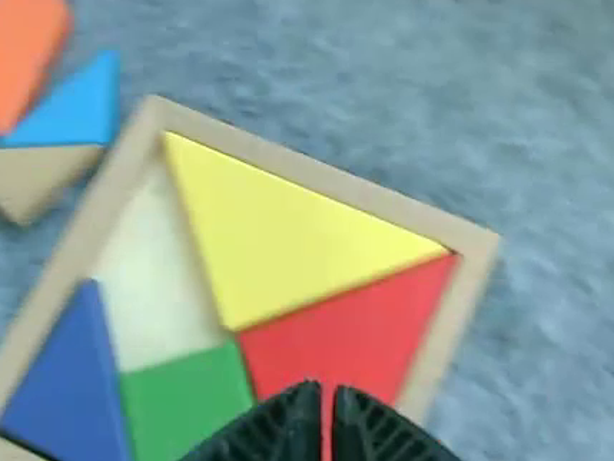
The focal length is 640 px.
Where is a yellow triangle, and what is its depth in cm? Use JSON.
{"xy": [284, 246], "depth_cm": 19.0}
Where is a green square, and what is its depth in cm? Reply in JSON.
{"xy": [179, 400], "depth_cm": 18.0}
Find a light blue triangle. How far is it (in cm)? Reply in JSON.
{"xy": [78, 115], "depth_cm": 20.2}
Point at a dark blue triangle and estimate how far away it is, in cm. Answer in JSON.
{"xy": [65, 411], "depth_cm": 18.1}
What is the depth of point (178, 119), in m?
0.201
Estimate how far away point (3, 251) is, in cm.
20.1
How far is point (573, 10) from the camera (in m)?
0.218
